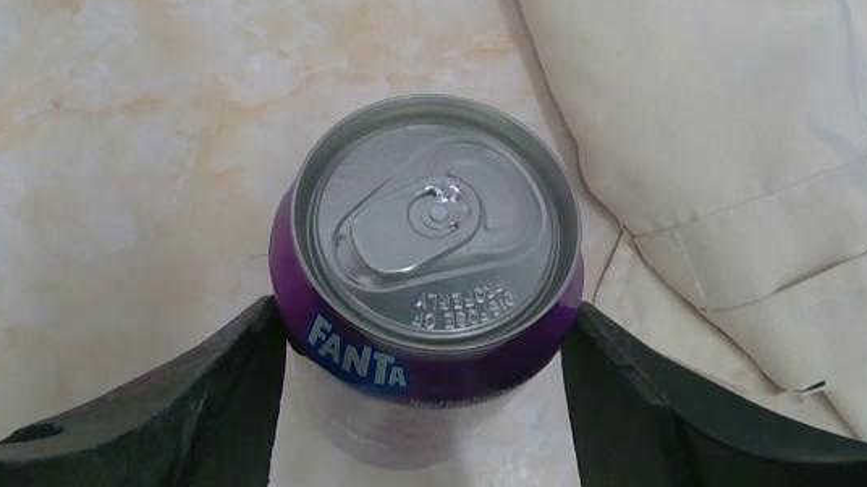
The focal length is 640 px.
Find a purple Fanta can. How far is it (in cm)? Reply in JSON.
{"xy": [424, 251], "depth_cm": 11.9}
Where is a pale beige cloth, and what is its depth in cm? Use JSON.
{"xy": [751, 54], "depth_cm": 23.3}
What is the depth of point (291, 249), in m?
0.120
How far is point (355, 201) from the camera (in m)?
0.123
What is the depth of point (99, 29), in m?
0.251
